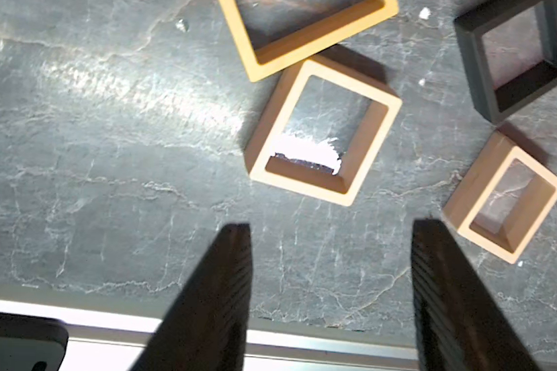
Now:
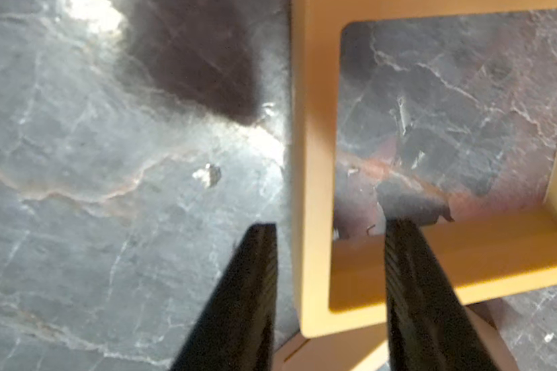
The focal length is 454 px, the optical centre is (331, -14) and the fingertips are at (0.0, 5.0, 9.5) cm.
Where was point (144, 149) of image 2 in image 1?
[147, 20]
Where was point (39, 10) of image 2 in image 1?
out of view
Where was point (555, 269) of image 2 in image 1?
[371, 14]
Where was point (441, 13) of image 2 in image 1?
out of view
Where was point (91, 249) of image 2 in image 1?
[139, 82]
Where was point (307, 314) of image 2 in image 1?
[249, 70]
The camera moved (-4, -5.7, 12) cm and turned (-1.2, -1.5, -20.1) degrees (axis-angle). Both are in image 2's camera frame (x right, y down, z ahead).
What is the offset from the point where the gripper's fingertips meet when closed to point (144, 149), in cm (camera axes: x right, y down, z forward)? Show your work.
Same point in image 1: (147, 20)
Lens distortion: small
Without the rotation = (147, 20) rotated by (1.2, 1.5, 20.1) degrees = (162, -52)
Shift in y = -52 - 149 = -201 px
Pixels from centre = -52 - (-14) = -38 px
Depth = (focal length × move down - pixels from centre × move ahead) / shift = (454 × (-5.7) - (-38) × 12) / (-201) = (-2587.8 - (-456)) / (-201) = -2131.8 / (-201) = 10.6 cm
Right of the camera ≈ -4.4 cm
Down from the camera ≈ 3.6 cm
From the fingertips = (right, down, depth) - fingertips = (-4.4, 3.6, 10.6) - (0.0, 5.0, 9.5) = (-4.4, -1.4, 1.1) cm
Is that point where the fingertips would close? no
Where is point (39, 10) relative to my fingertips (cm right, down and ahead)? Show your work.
Same point in image 1: out of view, so can't triangulate
Depth ≈ 9.3 cm
Right of the camera = (x - centre x) × depth / focal length = (39 - 331) × 9.3 / 454 = -6.0 cm
Down from the camera = (y - centre y) × depth / focal length = (10 - (-14)) × 9.3 / 454 = 0.5 cm
From the fingertips = (right, down, depth) - fingertips = (-6.0, 0.5, 9.3) - (0.0, 5.0, 9.5) = (-6.0, -4.5, -0.2) cm
Is that point where the fingertips would close? no
